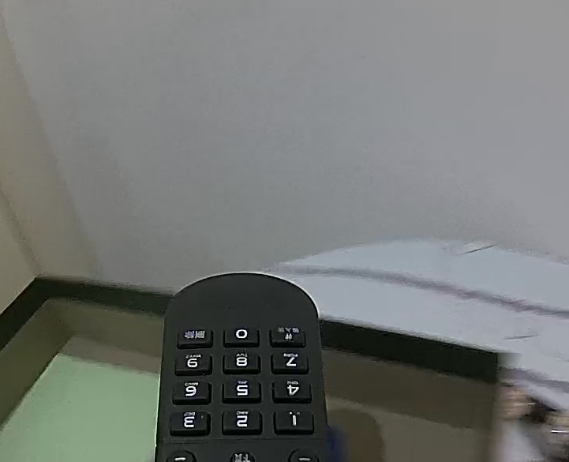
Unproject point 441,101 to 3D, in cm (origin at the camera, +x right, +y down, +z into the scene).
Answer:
(12.5, -10.7, 36.5)

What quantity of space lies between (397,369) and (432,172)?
8.94 inches

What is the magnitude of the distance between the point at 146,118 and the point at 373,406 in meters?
0.428

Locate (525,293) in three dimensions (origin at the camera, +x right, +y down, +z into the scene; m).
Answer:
(0.178, 0.037, 0.325)

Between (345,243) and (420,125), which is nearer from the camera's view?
(420,125)

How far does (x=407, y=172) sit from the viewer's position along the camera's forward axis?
414 mm

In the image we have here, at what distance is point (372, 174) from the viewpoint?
1.422 ft

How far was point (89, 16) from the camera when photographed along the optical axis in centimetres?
49.3

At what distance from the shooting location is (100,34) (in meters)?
0.499

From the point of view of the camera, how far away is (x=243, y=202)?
53.5cm

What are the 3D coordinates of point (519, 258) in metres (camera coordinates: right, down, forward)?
(0.191, 0.013, 0.362)

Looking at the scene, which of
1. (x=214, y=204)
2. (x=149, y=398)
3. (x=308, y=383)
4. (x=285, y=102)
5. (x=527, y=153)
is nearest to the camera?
(x=308, y=383)

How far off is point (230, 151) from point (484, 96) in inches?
10.45

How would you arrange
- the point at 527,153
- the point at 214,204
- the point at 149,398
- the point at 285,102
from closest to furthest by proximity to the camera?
the point at 149,398, the point at 527,153, the point at 285,102, the point at 214,204

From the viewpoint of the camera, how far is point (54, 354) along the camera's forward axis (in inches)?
12.53

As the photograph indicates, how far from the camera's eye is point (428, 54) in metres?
0.351

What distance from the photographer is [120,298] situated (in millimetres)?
291

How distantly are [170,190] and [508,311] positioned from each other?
0.415m

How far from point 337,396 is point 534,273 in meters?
0.206

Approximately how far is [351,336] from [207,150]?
13.60 inches

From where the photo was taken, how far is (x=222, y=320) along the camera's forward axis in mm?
143

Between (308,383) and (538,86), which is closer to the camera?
(308,383)

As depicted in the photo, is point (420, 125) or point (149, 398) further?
point (420, 125)
